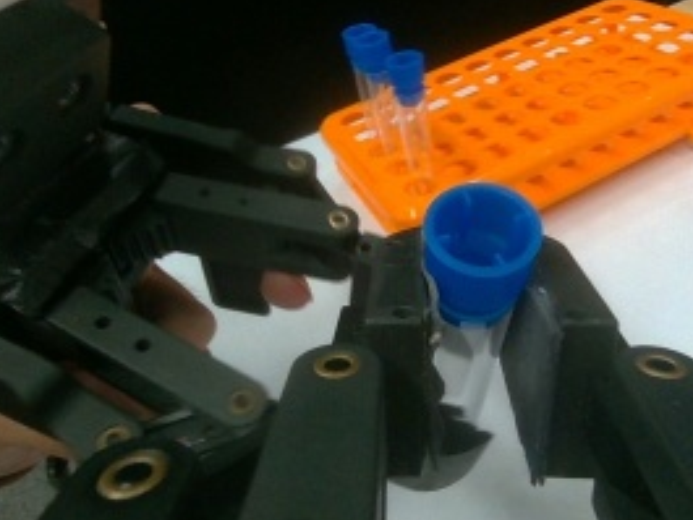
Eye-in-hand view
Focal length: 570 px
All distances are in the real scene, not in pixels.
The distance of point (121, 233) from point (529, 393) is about 10.9 centimeters.
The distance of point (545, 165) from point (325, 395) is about 24.8 centimeters.
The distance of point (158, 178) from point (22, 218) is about 3.2 centimeters.
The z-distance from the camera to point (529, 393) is 8.2 centimeters.
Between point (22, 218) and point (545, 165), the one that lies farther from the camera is point (545, 165).
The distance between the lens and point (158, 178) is 15.5 centimeters.
